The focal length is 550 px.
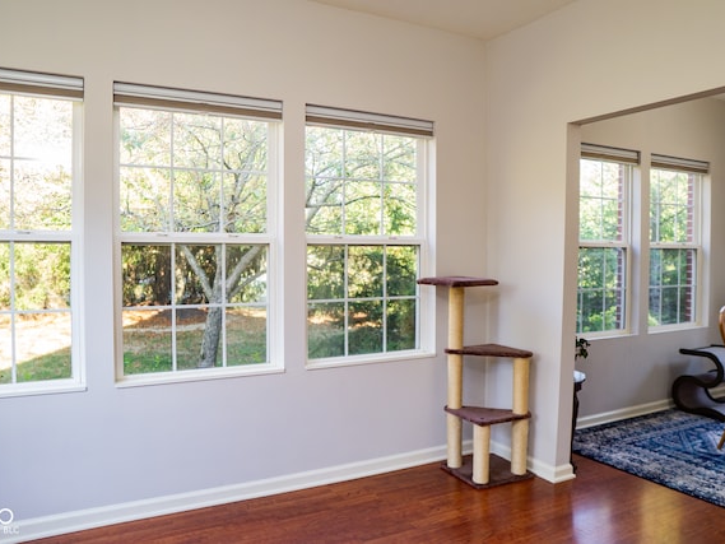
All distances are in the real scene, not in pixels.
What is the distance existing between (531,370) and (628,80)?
5.88 ft

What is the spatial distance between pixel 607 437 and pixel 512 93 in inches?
102

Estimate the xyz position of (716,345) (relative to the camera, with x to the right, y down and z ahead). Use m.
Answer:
(3.20, 0.67, 4.96)

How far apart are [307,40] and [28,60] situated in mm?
1434

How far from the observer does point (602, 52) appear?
3.06 metres

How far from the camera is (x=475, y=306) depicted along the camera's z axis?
12.6 ft

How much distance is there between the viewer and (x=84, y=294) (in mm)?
2761

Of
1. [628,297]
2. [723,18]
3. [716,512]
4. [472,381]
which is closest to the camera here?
[723,18]

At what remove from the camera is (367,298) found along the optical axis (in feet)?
11.6

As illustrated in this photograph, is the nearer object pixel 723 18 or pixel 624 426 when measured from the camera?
pixel 723 18

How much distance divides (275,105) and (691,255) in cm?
419

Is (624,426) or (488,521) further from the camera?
(624,426)

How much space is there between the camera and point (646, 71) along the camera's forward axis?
2.83 m

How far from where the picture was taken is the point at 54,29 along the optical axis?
265 cm

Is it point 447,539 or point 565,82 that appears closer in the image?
point 447,539

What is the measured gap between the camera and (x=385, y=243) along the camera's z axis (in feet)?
11.8

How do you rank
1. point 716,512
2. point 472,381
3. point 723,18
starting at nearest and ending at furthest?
point 723,18
point 716,512
point 472,381

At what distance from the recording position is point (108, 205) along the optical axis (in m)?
2.80

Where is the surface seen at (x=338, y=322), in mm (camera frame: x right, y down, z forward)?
(-151, 319, 3463)

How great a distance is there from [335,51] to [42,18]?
152 cm

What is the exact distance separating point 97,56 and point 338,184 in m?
1.45

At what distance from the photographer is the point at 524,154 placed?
3.58m

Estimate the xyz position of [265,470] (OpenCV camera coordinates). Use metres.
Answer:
(-0.55, 1.14, 3.16)
